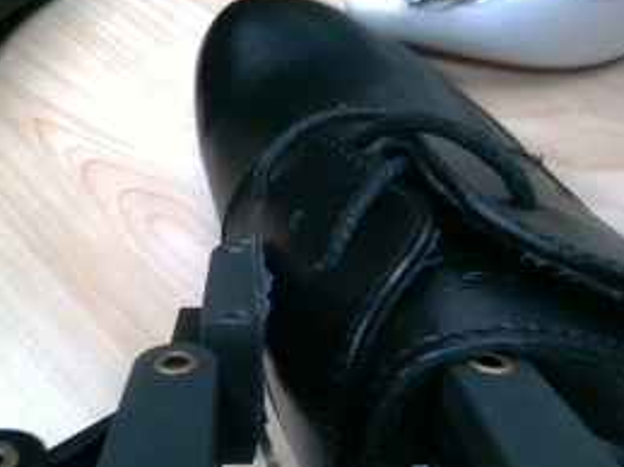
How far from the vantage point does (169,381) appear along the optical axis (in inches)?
2.56

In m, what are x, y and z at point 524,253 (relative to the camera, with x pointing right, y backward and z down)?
(0.033, -0.085, 0.003)

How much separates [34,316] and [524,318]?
0.657ft

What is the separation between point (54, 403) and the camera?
0.633 ft

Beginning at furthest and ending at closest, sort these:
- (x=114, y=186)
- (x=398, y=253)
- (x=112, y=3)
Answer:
(x=112, y=3) → (x=114, y=186) → (x=398, y=253)

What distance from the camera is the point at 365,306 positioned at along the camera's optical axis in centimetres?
8.0

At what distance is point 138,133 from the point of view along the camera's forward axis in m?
0.241

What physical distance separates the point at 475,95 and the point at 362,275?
153mm

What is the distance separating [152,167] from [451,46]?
0.433ft

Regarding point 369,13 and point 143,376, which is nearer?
point 143,376

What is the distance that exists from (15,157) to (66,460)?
0.235m

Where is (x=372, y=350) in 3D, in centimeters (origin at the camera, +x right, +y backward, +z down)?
(0.9, -7.8, 1.7)

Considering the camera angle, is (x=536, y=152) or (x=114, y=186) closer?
(x=536, y=152)

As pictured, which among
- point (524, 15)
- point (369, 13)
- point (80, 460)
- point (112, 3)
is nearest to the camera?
point (80, 460)

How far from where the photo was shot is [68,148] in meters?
0.246

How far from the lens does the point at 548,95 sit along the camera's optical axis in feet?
0.679

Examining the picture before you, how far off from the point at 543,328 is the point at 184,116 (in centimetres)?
19.8

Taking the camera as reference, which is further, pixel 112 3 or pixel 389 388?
pixel 112 3

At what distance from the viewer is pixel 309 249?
94 millimetres

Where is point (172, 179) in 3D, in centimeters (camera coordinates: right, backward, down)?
(-6.2, -22.6, -2.4)

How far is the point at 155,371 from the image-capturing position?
0.067 metres

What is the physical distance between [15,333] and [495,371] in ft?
0.675

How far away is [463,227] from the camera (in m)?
0.089
